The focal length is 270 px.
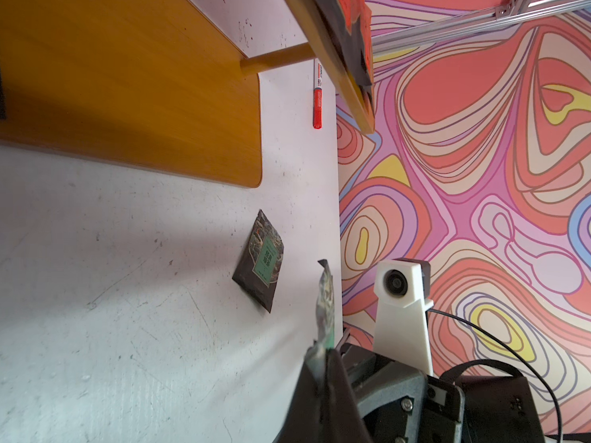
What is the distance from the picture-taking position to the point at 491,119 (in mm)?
601

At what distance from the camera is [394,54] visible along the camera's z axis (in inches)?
27.77

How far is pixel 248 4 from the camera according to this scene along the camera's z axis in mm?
321

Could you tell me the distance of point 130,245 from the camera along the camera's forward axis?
184 millimetres

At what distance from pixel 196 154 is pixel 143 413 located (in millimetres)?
175

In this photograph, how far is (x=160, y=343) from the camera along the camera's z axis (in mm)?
203

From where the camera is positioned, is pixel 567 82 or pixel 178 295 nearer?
pixel 178 295

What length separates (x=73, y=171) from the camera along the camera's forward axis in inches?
6.19

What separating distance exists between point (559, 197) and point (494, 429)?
0.59 meters

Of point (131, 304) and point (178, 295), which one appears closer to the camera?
point (131, 304)

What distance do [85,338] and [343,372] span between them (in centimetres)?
15.4

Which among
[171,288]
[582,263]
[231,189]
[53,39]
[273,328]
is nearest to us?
[53,39]

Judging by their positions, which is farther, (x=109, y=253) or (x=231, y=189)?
(x=231, y=189)

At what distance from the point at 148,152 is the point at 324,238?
0.41 meters

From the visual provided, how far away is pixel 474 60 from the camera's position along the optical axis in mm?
621

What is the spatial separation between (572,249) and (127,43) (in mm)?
810

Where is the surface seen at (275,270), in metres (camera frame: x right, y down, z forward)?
(-0.023, 0.058, 0.347)

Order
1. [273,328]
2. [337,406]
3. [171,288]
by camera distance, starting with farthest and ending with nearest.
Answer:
[273,328]
[171,288]
[337,406]

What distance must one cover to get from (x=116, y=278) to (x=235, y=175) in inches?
5.17

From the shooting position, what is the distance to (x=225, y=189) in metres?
0.27

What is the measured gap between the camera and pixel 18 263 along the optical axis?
137 mm

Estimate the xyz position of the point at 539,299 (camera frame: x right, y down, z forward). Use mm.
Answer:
(545, 162, 550)

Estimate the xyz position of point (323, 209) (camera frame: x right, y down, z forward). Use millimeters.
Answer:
(62, -24, 558)
